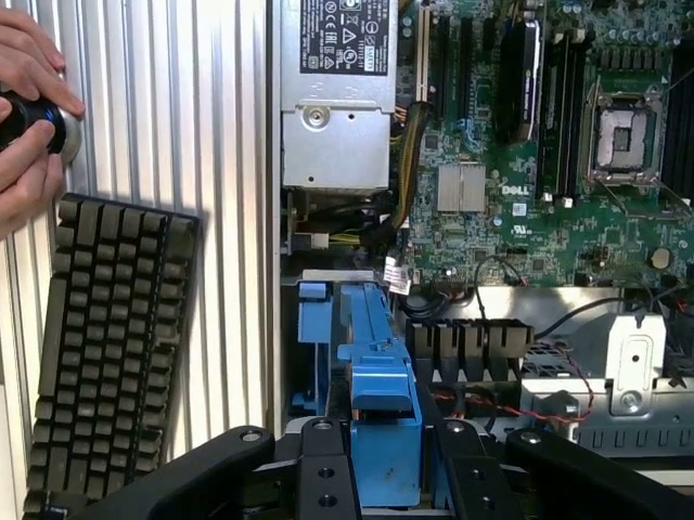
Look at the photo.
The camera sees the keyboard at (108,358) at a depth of 40 cm.
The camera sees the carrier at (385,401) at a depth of 12 cm.
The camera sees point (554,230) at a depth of 41 cm.
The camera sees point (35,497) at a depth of 42 cm.
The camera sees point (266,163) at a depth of 25 cm.
